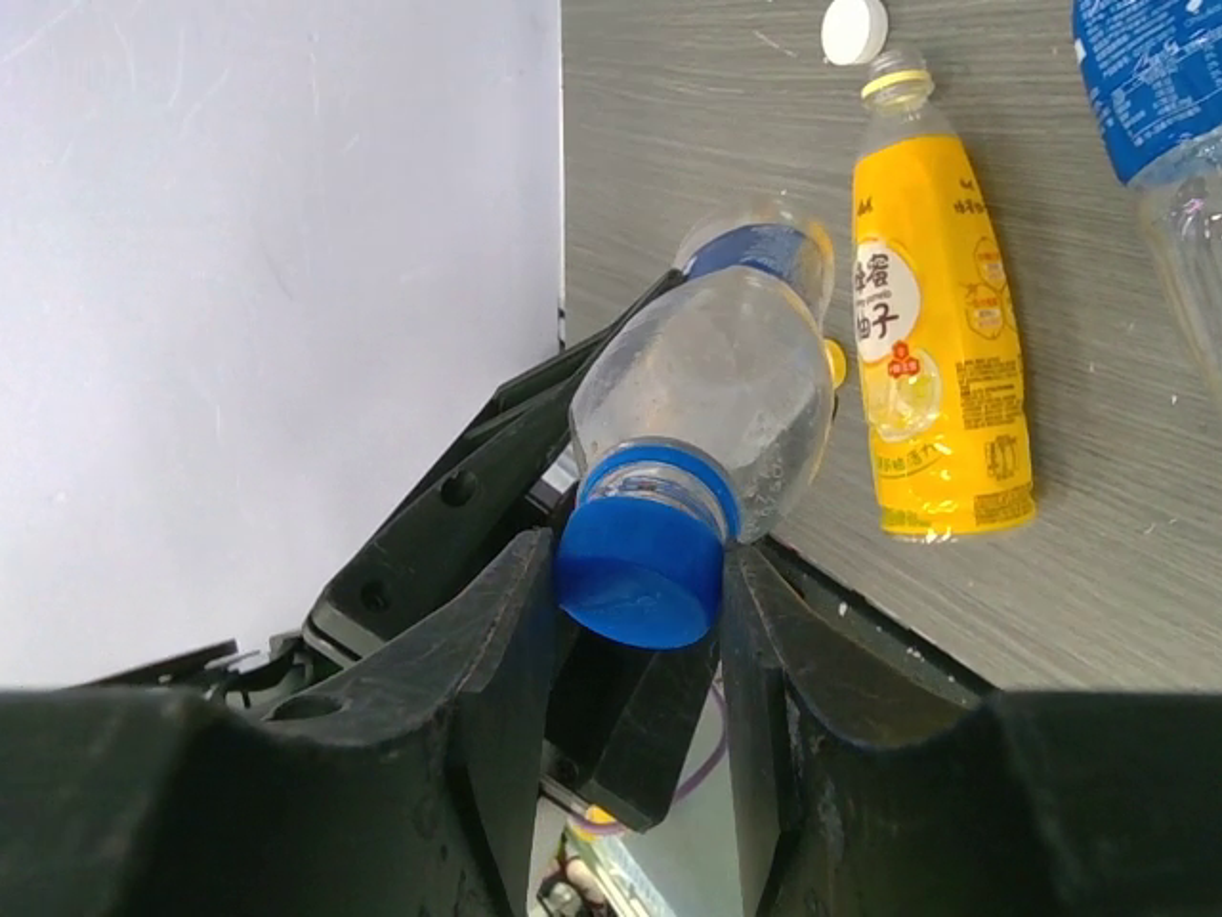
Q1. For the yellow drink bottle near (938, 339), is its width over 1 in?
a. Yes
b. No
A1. a

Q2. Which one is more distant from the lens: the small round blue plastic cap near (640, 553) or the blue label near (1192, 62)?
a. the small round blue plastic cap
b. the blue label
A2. b

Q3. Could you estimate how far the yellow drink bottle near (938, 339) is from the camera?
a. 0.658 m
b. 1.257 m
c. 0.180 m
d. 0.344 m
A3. d

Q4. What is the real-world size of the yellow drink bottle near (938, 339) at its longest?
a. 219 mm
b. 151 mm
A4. a

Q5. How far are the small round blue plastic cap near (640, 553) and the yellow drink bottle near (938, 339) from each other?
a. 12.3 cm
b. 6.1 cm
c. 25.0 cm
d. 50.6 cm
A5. c

